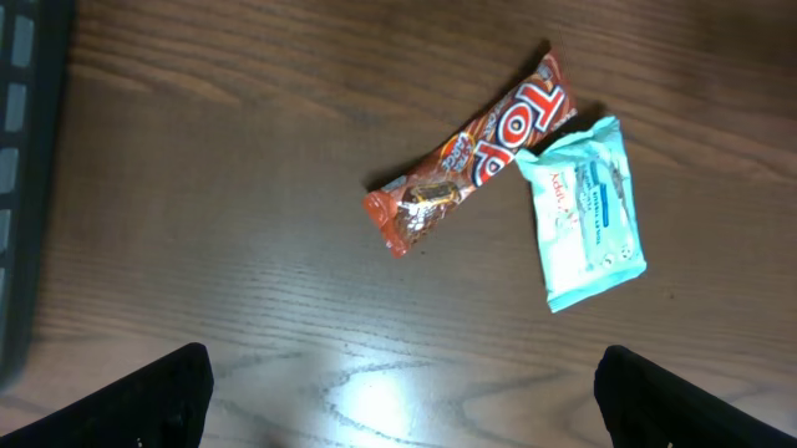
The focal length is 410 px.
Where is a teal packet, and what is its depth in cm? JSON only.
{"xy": [579, 173], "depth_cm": 27.9}
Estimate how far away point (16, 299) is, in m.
0.269
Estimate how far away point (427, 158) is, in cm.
29.8
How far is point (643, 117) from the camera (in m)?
0.315
